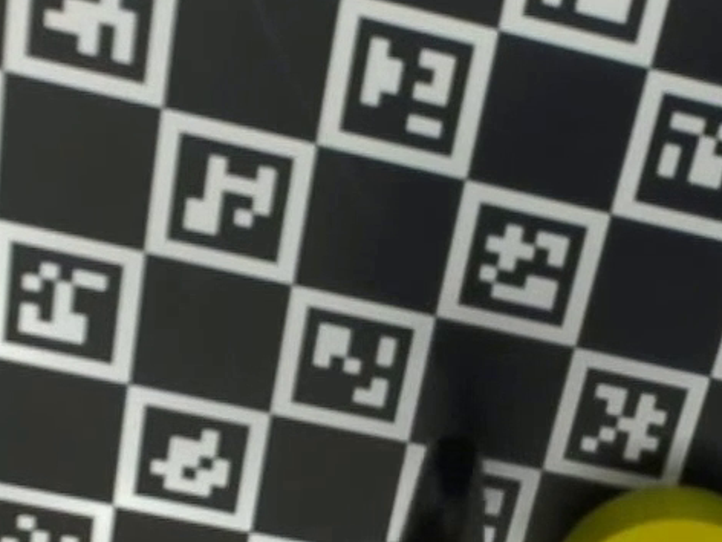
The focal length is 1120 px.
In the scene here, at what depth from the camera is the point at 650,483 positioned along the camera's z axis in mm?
160

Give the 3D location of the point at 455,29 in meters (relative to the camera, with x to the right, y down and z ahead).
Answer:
(0.012, -0.031, 0.145)

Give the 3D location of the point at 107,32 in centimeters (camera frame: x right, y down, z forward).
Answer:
(-3.1, -3.0, 15.2)

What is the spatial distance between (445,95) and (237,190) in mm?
31

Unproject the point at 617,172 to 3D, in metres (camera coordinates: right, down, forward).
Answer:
(0.034, -0.013, 0.147)

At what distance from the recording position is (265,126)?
0.500ft

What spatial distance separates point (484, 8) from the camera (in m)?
0.143

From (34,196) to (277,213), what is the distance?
0.104ft

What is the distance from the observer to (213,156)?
155 mm

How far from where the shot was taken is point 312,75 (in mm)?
149

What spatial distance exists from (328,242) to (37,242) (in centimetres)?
3.9

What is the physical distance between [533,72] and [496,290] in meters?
0.030

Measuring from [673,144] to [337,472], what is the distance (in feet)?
0.223

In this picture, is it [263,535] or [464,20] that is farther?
[263,535]

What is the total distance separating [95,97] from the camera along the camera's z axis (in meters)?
0.155

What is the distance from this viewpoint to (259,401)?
0.541ft

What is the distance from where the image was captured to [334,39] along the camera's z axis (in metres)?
0.147

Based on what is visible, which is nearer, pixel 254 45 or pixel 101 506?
pixel 254 45

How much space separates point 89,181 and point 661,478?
8.9cm

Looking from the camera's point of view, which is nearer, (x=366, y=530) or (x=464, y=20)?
(x=464, y=20)

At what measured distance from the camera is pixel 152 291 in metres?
0.162
